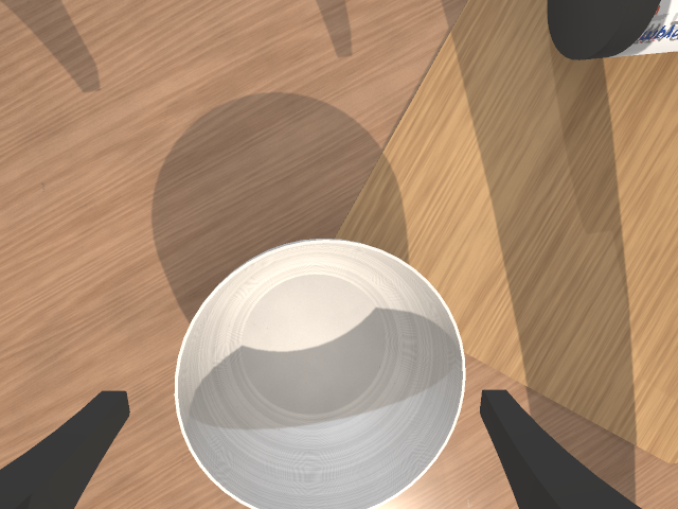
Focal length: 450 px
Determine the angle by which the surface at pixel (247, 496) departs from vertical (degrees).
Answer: 2
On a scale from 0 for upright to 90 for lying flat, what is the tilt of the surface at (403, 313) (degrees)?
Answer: 35
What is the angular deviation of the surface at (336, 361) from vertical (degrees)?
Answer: 90
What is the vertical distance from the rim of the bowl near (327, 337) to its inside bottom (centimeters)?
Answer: 5.5
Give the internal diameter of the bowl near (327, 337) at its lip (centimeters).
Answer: 12.1
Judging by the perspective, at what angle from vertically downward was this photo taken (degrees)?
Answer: 10
